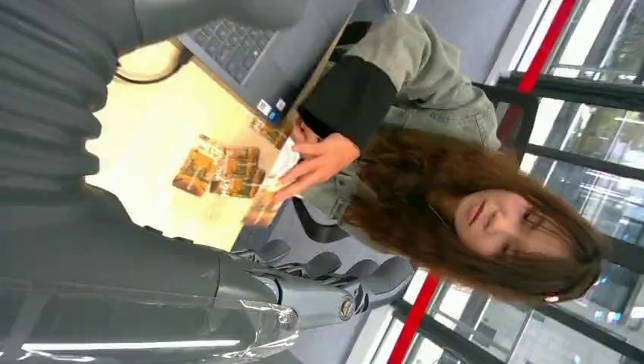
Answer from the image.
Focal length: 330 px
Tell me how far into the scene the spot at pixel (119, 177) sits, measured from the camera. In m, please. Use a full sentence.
In this image, the depth of the spot at pixel (119, 177) is roughly 0.420 meters.
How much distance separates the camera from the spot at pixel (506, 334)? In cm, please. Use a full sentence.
From the lens, the spot at pixel (506, 334) is about 283.1 centimeters away.
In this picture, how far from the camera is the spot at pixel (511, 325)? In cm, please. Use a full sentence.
The camera is separated from the spot at pixel (511, 325) by 282.5 centimeters.
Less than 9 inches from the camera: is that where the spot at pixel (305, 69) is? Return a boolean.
false
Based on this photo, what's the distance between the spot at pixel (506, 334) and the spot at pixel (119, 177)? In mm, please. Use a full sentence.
A string stretched from the spot at pixel (506, 334) to the spot at pixel (119, 177) would measure 3315 millimeters.
